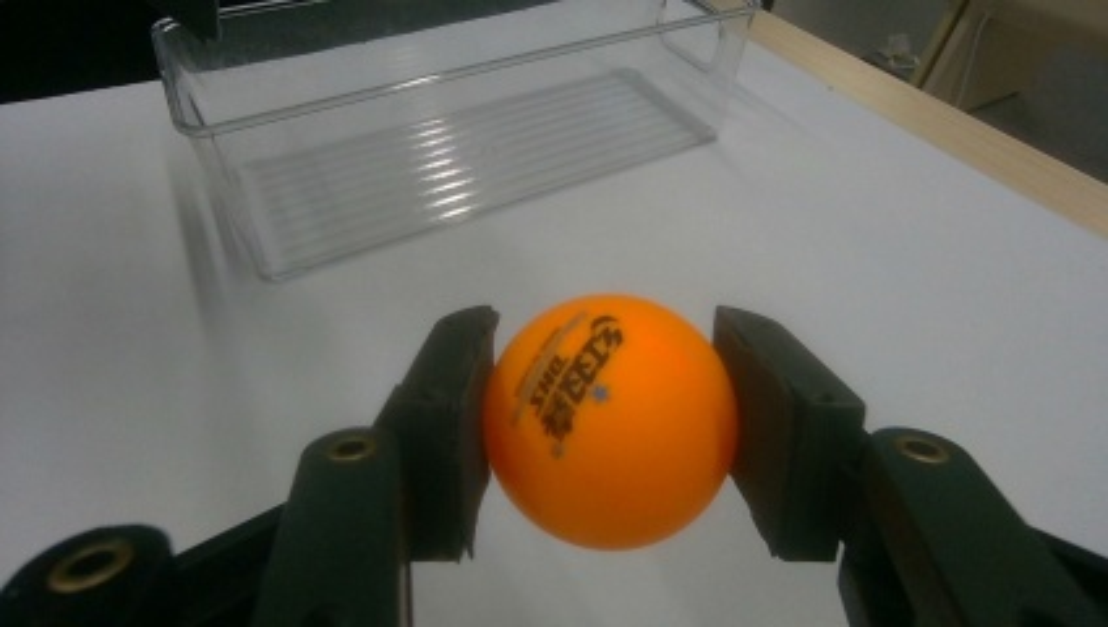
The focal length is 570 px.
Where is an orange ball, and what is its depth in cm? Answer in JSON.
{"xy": [610, 395], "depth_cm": 7.5}
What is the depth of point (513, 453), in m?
0.08
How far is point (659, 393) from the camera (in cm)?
7.6
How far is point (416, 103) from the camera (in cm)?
21.9
